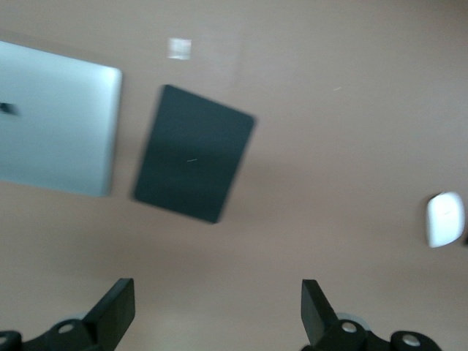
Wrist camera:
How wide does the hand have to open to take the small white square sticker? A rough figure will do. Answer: about 3 cm
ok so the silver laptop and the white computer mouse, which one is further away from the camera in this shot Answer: the white computer mouse
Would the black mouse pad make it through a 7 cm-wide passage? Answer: no
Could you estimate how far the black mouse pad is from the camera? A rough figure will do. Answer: about 48 cm
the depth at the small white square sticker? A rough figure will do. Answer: about 44 cm
